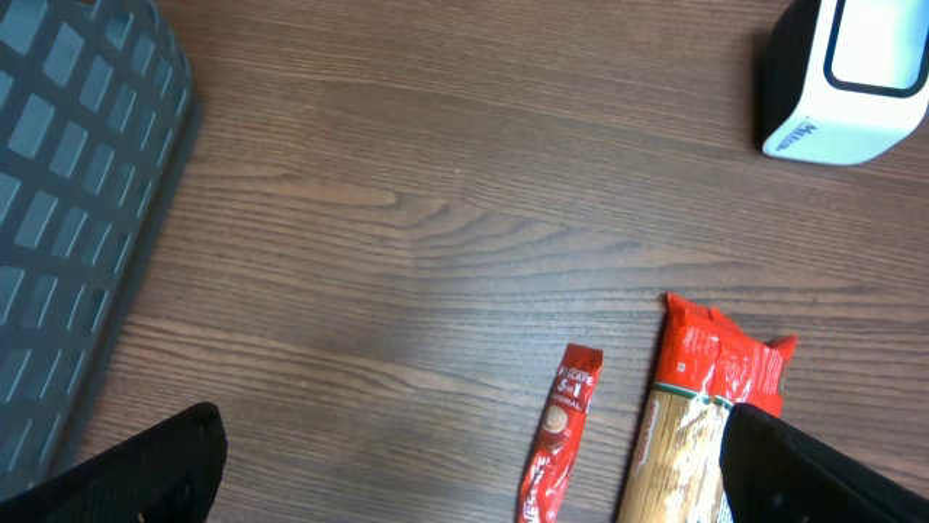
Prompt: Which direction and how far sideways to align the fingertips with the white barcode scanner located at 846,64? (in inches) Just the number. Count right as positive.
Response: +10.2

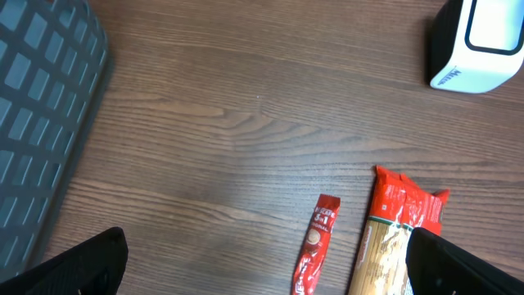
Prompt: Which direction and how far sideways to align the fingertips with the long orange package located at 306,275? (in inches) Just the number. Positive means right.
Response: +2.0

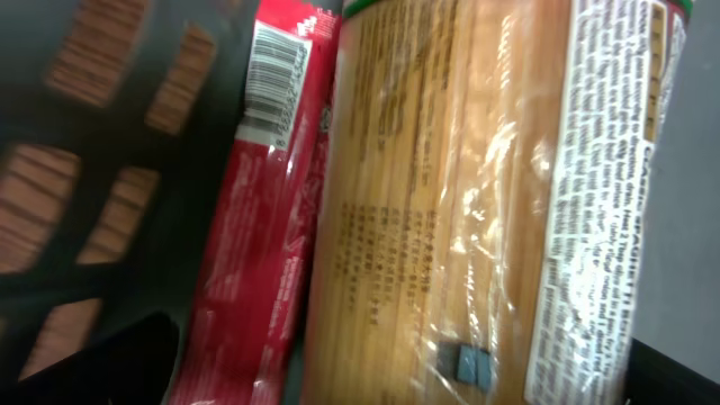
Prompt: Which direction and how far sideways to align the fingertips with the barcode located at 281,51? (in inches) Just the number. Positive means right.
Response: -0.7

